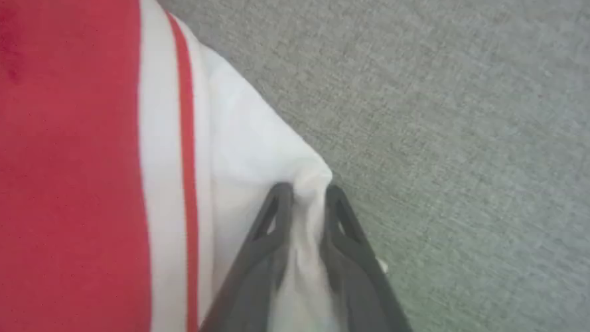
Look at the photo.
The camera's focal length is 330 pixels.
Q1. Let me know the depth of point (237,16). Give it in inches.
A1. 3.7 inches or so.

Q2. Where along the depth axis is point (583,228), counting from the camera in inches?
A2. The camera is 3.8 inches from point (583,228).

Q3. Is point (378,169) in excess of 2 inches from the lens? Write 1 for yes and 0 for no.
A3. 1

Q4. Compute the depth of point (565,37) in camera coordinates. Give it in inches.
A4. It's about 3.9 inches away.

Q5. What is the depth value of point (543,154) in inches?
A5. It's about 3.8 inches away.

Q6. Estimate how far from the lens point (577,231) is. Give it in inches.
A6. Looks like 3.8 inches.

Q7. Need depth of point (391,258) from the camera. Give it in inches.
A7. About 3.7 inches from the camera.

